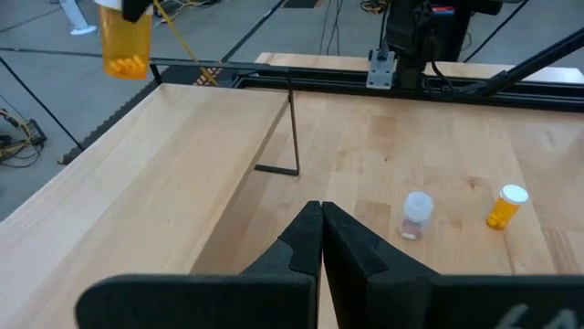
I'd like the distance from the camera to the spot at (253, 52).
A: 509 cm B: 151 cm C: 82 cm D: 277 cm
D
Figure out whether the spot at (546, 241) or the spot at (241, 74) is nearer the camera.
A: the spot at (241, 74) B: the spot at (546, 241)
B
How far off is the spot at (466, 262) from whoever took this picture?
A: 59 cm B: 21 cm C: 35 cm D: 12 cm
C
